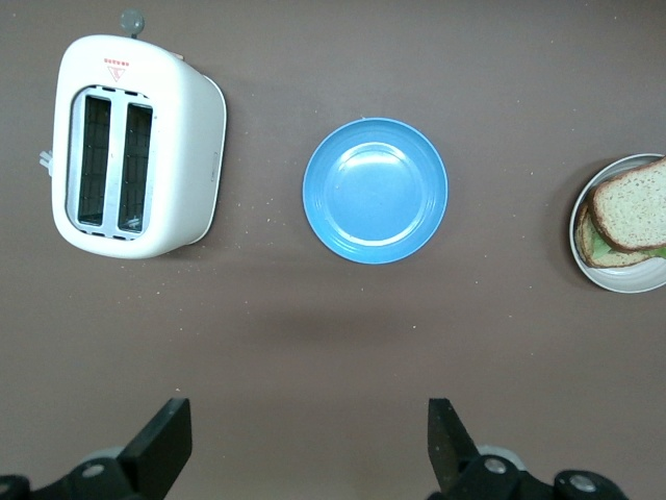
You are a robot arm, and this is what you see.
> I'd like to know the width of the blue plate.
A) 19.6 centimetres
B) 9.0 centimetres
A
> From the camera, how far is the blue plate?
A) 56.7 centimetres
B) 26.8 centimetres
A
